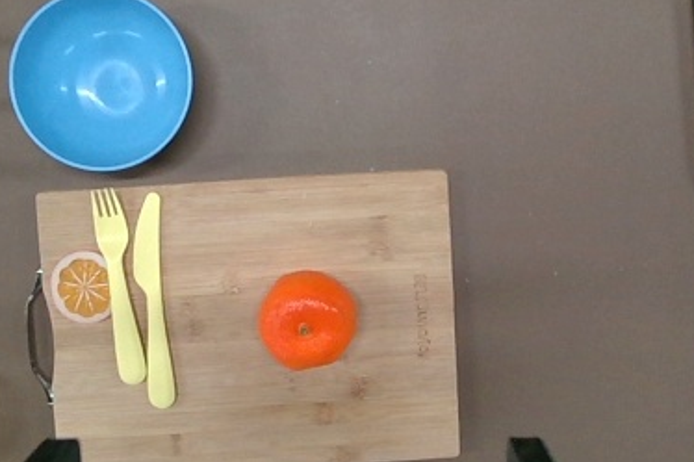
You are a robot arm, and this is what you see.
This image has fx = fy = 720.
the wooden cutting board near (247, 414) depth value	58 centimetres
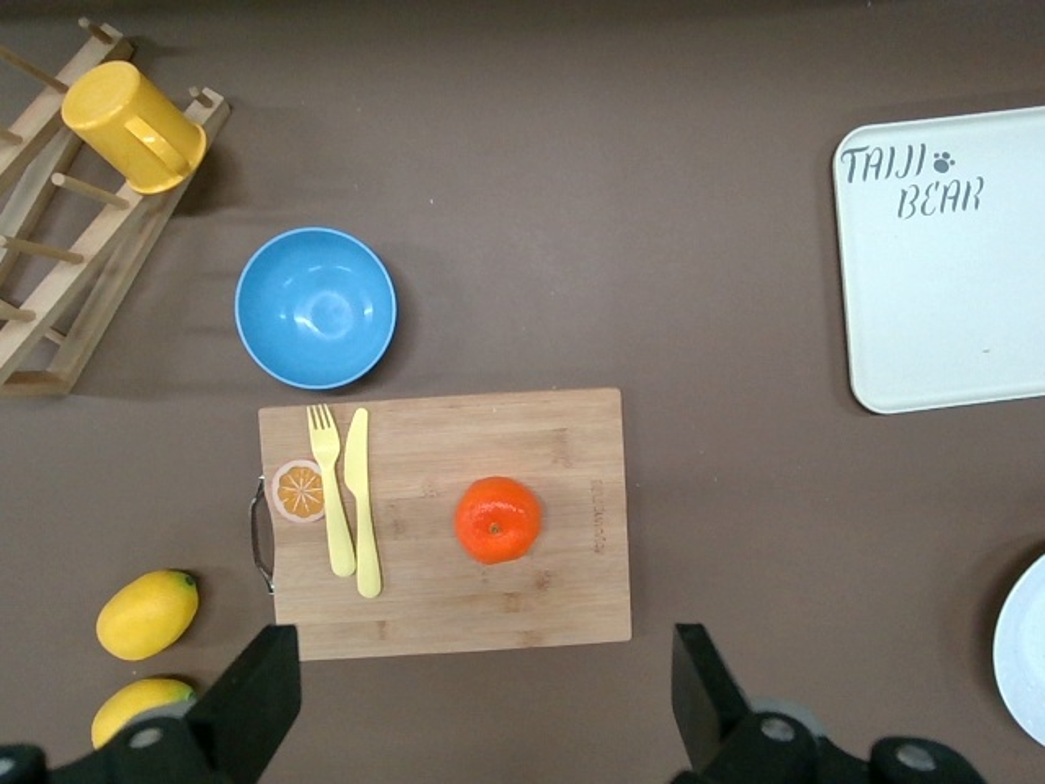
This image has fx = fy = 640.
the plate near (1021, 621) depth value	59 centimetres
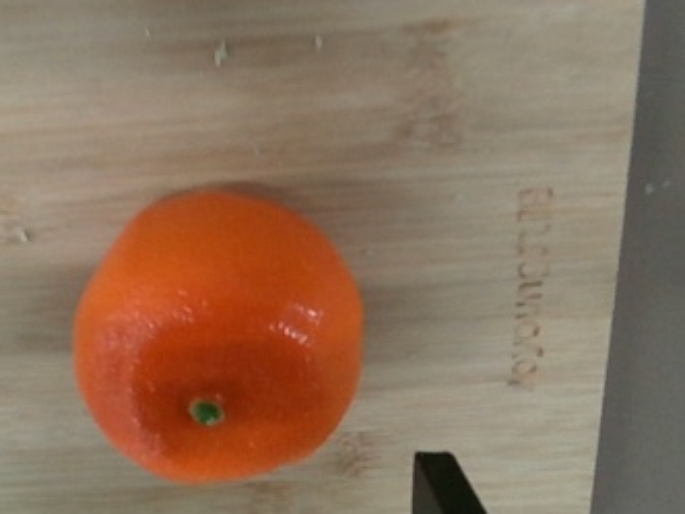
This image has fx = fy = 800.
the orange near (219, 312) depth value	18 centimetres
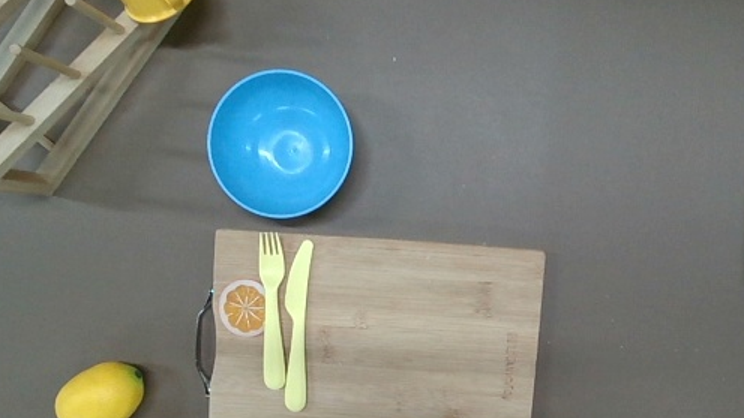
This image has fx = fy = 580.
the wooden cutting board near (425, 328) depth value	58 centimetres
